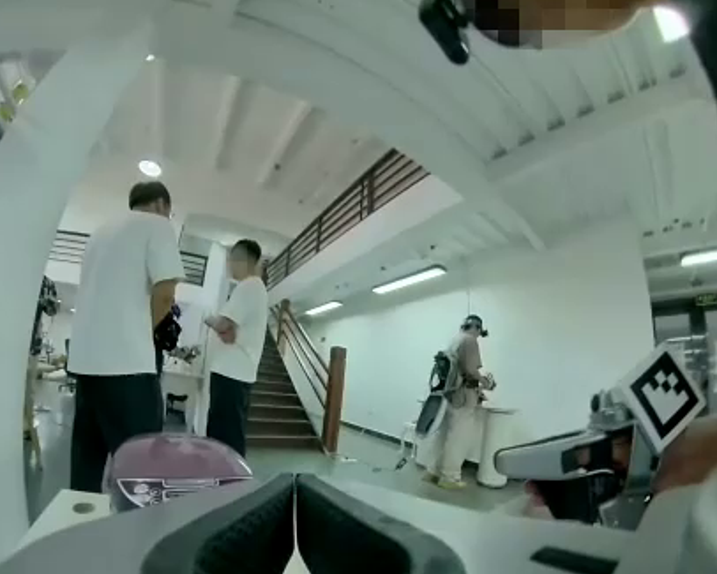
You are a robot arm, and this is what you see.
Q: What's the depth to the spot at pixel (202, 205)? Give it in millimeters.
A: Approx. 5768 mm
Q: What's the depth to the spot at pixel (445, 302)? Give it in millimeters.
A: Approx. 3623 mm
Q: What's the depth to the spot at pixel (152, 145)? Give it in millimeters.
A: Approx. 4841 mm
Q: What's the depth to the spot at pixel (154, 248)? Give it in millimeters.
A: Approx. 847 mm
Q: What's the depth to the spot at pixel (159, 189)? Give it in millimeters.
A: Approx. 1030 mm
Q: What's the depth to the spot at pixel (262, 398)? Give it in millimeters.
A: Approx. 3200 mm
